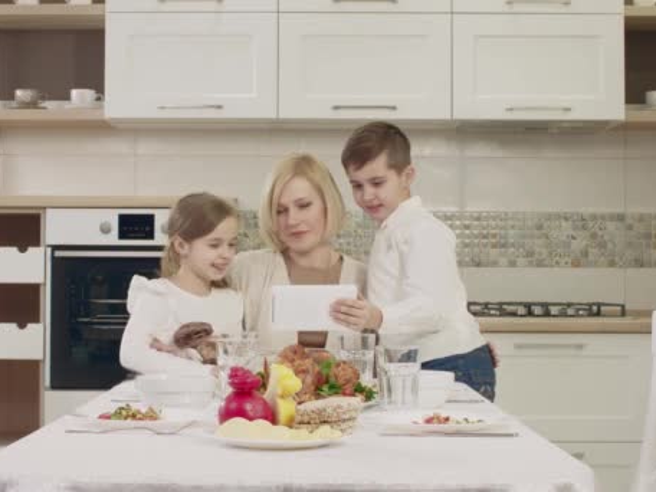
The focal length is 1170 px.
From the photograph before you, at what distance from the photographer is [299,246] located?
107 inches

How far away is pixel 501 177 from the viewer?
4.48 m

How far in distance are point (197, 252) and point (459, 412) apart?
0.96m

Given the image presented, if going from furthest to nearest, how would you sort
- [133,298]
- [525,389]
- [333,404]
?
[525,389] → [133,298] → [333,404]

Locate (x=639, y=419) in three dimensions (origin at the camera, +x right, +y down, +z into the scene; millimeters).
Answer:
(1020, 568, 3876)

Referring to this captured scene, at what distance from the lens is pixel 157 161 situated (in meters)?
4.48

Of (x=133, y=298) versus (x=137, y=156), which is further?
(x=137, y=156)

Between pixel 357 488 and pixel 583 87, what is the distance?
2.94 m

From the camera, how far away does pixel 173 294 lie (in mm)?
2704

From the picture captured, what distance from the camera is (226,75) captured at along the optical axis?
4.11 metres

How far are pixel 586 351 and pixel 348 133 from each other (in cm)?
123

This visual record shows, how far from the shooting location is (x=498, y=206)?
4481 millimetres

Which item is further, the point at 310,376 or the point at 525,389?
the point at 525,389

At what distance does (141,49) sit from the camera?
410cm

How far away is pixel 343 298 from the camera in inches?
89.7

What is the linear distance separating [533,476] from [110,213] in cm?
261

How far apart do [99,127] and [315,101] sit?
0.91m

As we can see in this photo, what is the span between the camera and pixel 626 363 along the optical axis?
152 inches

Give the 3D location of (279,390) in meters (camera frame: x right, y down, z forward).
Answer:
(-0.07, 0.22, 1.79)

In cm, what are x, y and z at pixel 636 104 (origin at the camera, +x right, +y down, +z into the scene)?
(117, -54, 448)

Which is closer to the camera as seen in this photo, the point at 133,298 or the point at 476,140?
the point at 133,298

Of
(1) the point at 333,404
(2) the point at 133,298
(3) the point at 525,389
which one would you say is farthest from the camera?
(3) the point at 525,389

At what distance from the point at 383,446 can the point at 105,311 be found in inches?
92.1
